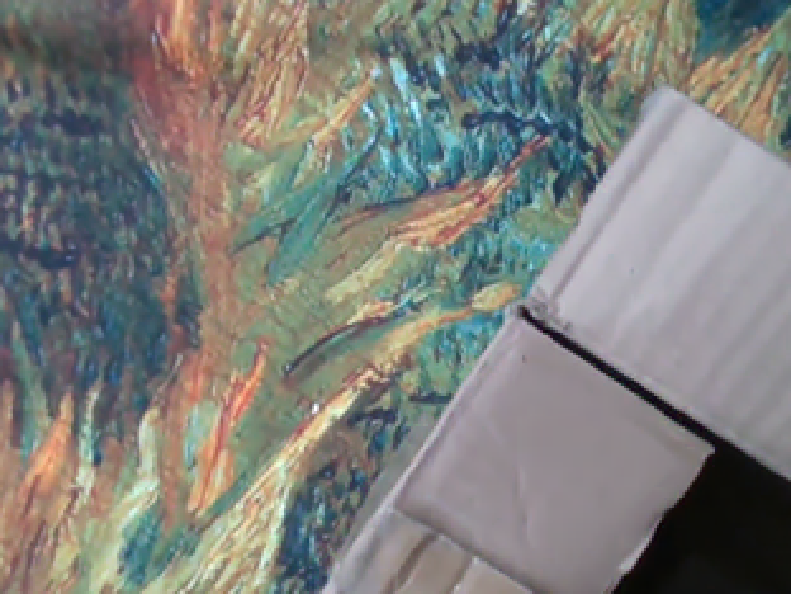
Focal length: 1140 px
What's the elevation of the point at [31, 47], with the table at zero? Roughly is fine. Its height is 0.00 m.
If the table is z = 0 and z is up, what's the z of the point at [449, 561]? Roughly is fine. It's 0.14 m up.
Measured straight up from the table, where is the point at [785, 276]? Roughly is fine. Its height is 0.15 m.
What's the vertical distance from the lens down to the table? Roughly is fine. It's 0.39 m up.
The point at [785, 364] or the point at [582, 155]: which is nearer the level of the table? It's the point at [582, 155].
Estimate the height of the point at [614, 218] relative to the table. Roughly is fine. It's 0.15 m up.
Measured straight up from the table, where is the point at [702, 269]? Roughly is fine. It's 0.15 m up.
